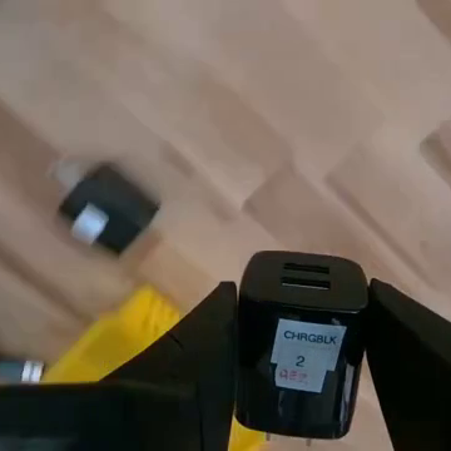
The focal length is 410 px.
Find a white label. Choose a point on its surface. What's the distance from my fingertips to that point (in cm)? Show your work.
Where the fingertips would meet: at (305, 297), depth ≈ 10.9 cm
White label: at (307, 342), depth ≈ 8.7 cm
Ahead = object depth - fingertip depth = 8.7 - 10.9 = -2.2 cm
Right of the fingertips ≈ -0.2 cm
Down from the fingertips ≈ 0.6 cm
Straight-line distance = √(ahead² + right² + down²) = √((-2.2)² + (-0.2)² + 0.6²) = 2.3 cm
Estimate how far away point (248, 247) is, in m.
0.243
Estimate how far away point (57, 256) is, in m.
0.245
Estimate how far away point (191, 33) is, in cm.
20.0
